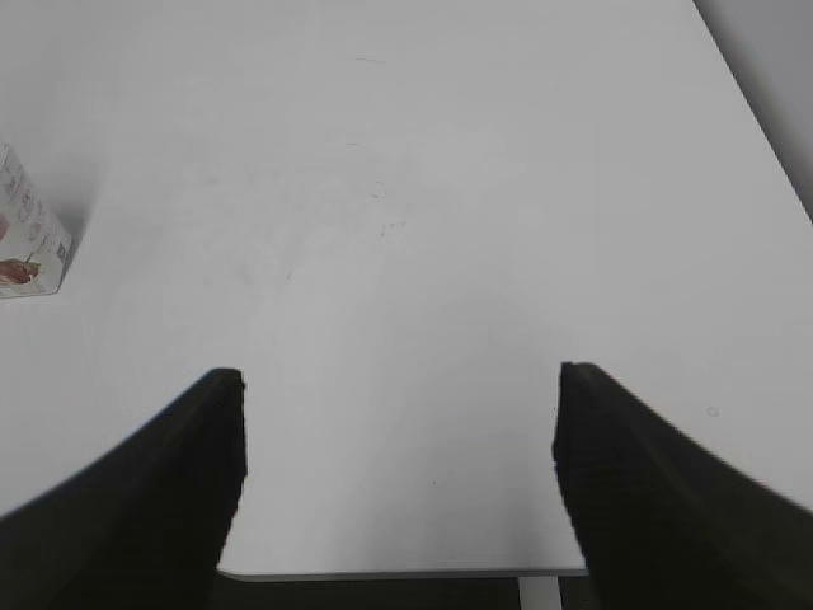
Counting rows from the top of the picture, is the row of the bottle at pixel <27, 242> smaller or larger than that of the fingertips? Smaller.
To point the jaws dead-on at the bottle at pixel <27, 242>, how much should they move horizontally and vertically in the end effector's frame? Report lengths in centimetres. 22.4 cm to the left, then 6.3 cm down.
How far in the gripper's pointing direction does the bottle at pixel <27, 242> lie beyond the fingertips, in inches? 10.4 in.
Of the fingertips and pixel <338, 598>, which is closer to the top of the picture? The fingertips.
